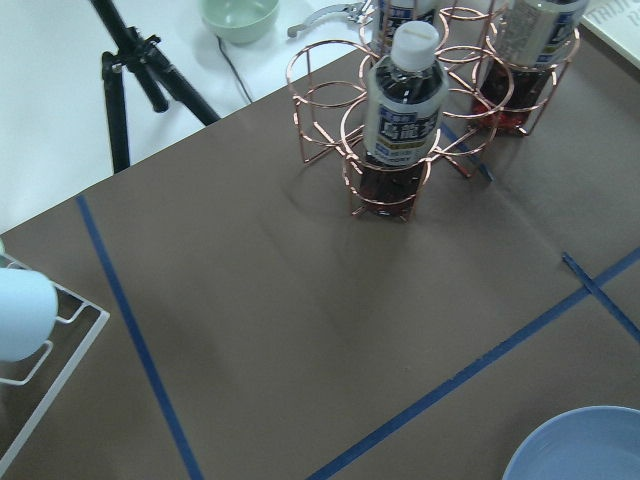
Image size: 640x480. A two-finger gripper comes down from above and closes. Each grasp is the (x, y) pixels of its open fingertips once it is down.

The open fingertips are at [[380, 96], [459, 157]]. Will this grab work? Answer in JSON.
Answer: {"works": false, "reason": "slips"}

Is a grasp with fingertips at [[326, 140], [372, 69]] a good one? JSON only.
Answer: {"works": false, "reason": "slips"}

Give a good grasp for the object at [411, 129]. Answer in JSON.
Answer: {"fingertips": [[362, 86], [460, 48]]}

